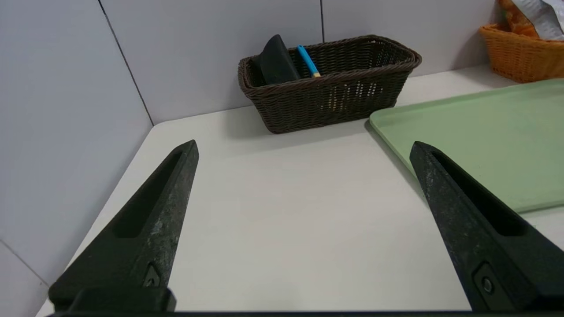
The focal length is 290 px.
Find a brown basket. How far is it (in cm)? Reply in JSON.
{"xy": [371, 57], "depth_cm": 58.8}
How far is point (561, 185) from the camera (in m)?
0.314
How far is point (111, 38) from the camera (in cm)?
53.3
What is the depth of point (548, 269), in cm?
6.4
